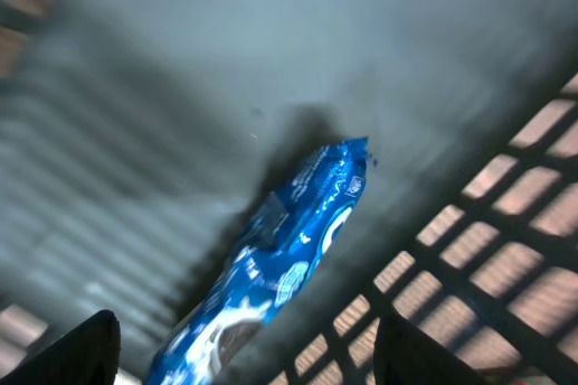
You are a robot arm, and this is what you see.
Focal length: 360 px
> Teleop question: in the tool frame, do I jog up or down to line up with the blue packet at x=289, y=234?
down
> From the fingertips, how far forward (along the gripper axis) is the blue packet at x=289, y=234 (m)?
approx. 0.082 m
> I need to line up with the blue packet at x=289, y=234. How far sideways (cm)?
right by 2.4 cm
